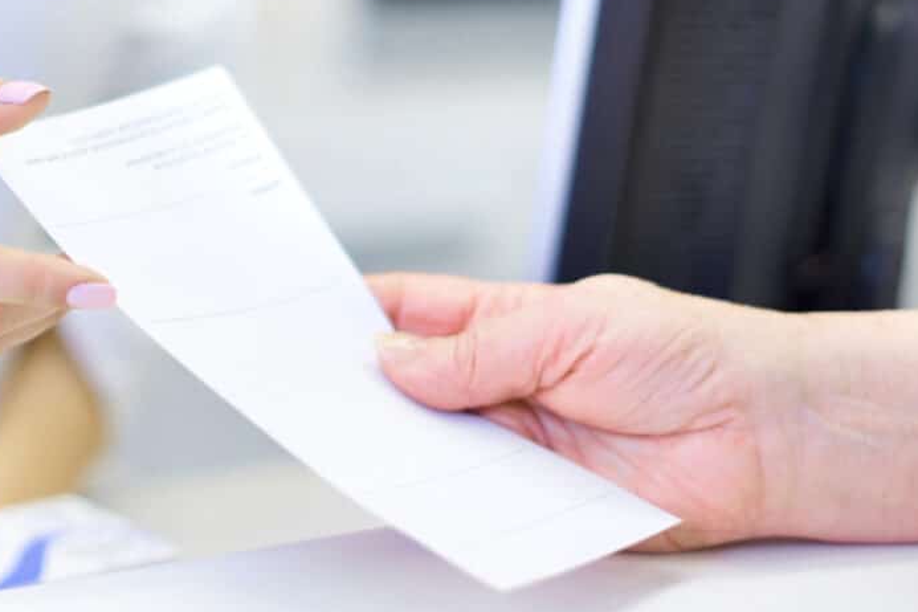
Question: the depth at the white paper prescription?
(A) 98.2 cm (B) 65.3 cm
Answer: (B) 65.3 cm

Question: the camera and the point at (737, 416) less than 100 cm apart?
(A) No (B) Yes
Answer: (B) Yes

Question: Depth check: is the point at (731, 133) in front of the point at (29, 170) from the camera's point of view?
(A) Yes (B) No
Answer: (B) No

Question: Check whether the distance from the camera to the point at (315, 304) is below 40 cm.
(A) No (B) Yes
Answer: (A) No

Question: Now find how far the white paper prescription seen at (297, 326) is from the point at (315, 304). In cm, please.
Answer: 1.4 cm

